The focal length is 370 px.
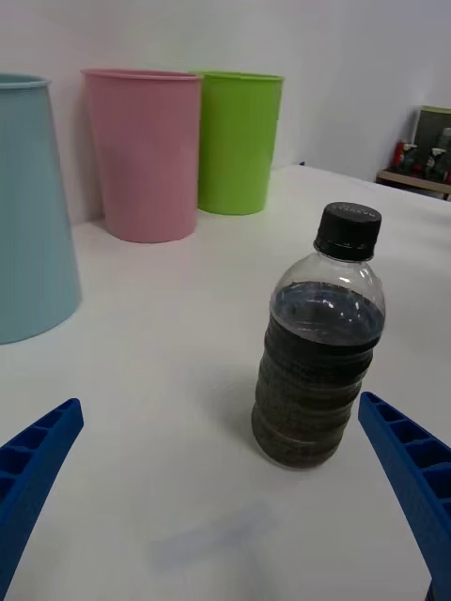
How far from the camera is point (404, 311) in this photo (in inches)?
17.43

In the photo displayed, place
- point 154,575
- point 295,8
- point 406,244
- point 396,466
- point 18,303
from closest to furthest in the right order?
point 396,466, point 154,575, point 18,303, point 406,244, point 295,8

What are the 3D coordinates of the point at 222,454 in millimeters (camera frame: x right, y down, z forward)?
(-1, 112, 271)

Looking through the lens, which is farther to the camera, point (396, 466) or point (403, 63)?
point (403, 63)

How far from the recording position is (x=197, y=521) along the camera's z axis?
0.756 ft

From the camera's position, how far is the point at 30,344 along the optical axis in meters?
0.366

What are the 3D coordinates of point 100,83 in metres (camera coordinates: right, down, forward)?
(-0.153, -0.271, 0.451)

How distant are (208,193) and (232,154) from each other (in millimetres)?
84

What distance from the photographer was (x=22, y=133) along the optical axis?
287 mm

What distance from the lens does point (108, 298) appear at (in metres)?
0.440

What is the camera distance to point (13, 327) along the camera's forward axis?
35.6 cm

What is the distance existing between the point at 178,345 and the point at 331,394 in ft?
0.613

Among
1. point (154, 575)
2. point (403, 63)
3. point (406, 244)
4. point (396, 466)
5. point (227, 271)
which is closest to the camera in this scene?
point (396, 466)

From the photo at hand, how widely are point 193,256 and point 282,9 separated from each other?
59.6 centimetres

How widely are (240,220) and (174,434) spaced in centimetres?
46.1

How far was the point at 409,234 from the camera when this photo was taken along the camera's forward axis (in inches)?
25.61

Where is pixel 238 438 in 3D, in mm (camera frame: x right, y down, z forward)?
(11, 104, 284)

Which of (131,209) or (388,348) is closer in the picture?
(388,348)

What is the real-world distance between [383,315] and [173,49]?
613 millimetres

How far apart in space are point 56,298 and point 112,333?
0.066 meters

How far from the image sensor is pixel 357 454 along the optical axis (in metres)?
0.278

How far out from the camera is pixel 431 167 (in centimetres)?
150.1
